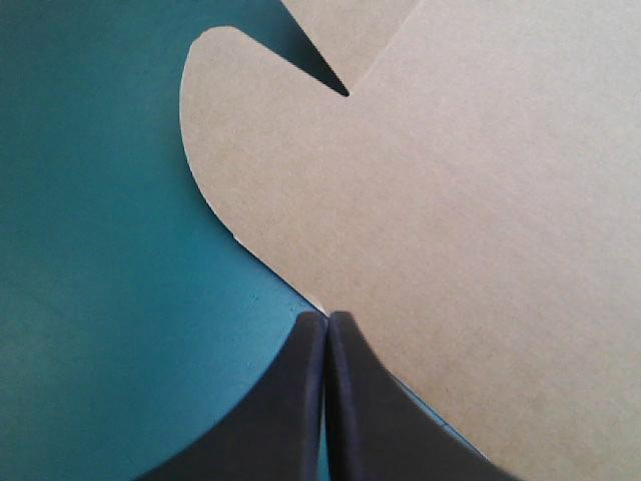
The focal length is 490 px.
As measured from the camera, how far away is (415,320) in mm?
254

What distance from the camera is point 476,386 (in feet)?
0.791

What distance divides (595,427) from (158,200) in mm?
253

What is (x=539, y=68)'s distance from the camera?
12.15 inches

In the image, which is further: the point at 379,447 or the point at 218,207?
the point at 218,207

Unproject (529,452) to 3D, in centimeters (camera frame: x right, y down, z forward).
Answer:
(9.6, 10.8, 22.9)

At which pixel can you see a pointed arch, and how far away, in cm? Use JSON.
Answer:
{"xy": [401, 241], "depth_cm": 27.1}

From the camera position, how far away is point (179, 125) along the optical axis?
308 mm

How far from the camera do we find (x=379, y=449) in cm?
6.6

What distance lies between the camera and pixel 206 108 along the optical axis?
312mm

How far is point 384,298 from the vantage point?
0.260m

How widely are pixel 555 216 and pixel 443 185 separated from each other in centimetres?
6.2

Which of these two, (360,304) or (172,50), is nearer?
(360,304)

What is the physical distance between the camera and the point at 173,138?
304 mm

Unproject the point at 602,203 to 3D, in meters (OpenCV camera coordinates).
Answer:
(0.155, -0.007, 0.273)

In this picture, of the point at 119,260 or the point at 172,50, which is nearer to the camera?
the point at 119,260

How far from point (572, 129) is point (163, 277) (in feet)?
0.814

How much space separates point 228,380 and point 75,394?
0.077 meters
